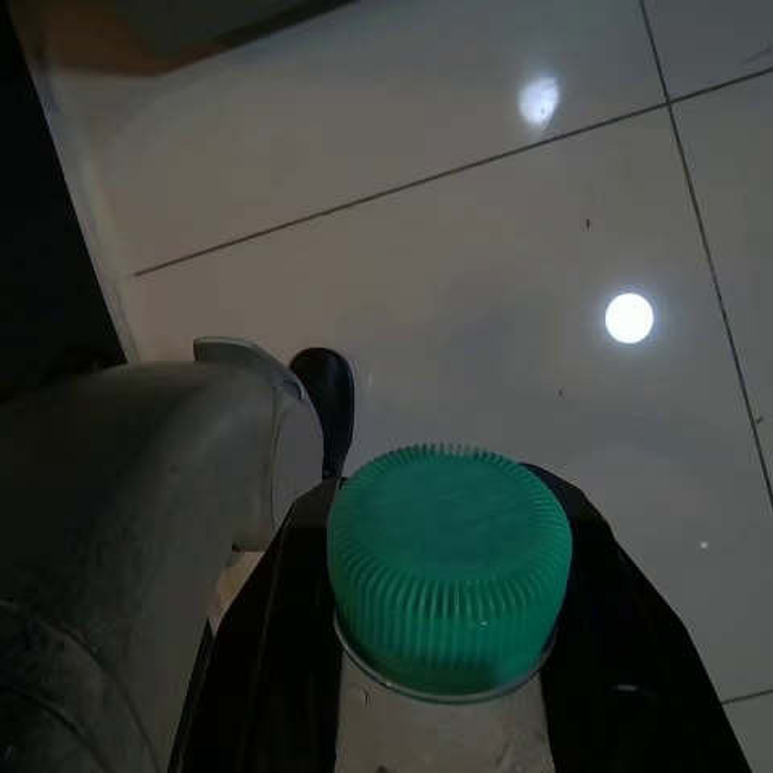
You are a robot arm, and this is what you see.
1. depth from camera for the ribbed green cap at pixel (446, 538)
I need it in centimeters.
7 centimetres
